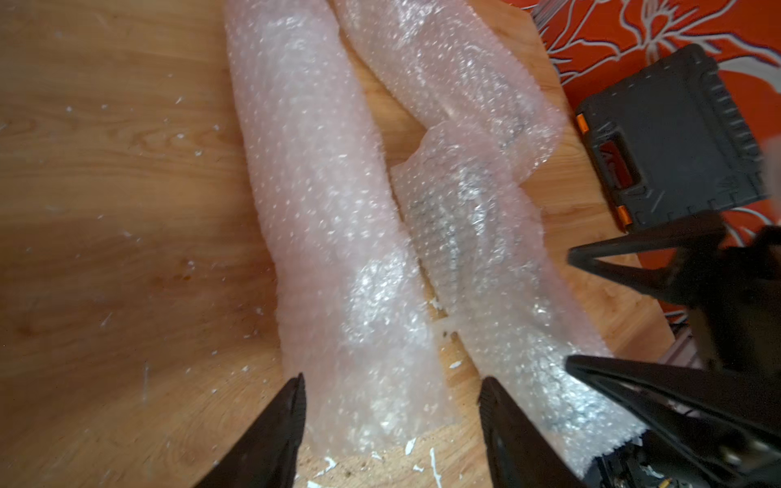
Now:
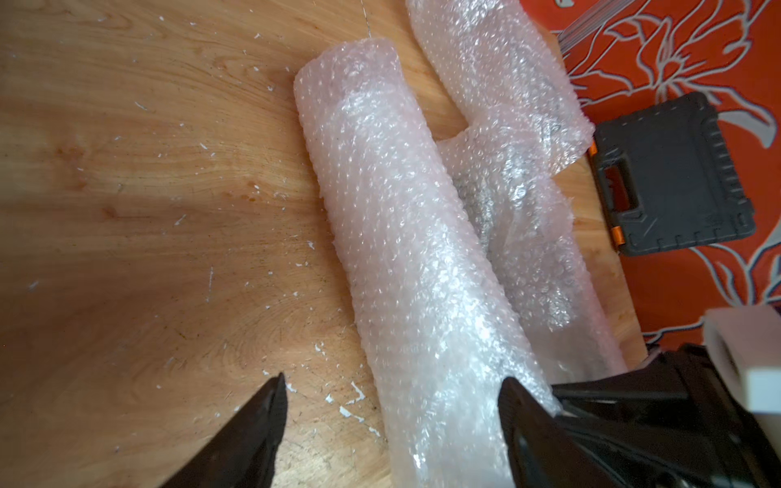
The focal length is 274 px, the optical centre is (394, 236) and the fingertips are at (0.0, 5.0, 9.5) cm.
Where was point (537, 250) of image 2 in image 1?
[505, 275]
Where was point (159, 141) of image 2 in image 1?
[76, 241]
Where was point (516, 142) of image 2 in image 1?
[467, 159]
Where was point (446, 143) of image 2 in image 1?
[400, 168]
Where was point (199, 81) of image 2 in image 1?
[116, 166]
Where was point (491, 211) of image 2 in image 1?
[455, 237]
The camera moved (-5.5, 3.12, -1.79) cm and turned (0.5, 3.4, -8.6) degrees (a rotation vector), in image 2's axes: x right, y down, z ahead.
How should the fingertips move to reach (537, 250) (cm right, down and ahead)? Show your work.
Match in image 1: (505, 275)
Lens distortion: small
With the camera's turn undone = (505, 275) rotated by (-0.5, -3.4, 8.6) degrees = (480, 291)
Parallax in x = 480 - 537 = -57 px
Pixels from centre = 480 - 394 = 86 px
Depth = (focal length · move right - pixels from centre · move ahead) / parallax = (274 · (-5.5) - 86 · (-1.79)) / (-57) = (-1507 - (-153.94)) / (-57) = -1353.06 / (-57) = 23.7 cm
Right of the camera = (x - centre x) · depth / focal length = (537 - 394) · 23.7 / 274 = 12.4 cm
Down from the camera = (y - centre y) · depth / focal length = (250 - 236) · 23.7 / 274 = 1.2 cm
From the fingertips = (right, down, depth) - fingertips = (12.4, 1.2, 23.7) - (0.0, 5.0, 9.5) = (12.4, -3.8, 14.2) cm
Between the fingers? no
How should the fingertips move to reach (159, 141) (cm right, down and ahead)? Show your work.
Match in image 1: (76, 241)
Lens distortion: small
With the camera's turn undone = (76, 241) rotated by (-0.5, -3.4, 8.6) degrees = (38, 191)
Parallax in x = 38 - 159 = -121 px
Pixels from centre = 38 - 394 = -356 px
Depth = (focal length · move right - pixels from centre · move ahead) / parallax = (274 · (-5.5) - (-356) · (-1.79)) / (-121) = (-1507 - 637.24) / (-121) = -2144.24 / (-121) = 17.7 cm
Right of the camera ≈ -15.2 cm
Down from the camera ≈ -5.8 cm
From the fingertips = (right, down, depth) - fingertips = (-15.2, -5.8, 17.7) - (0.0, 5.0, 9.5) = (-15.2, -10.8, 8.2) cm
Between the fingers? no
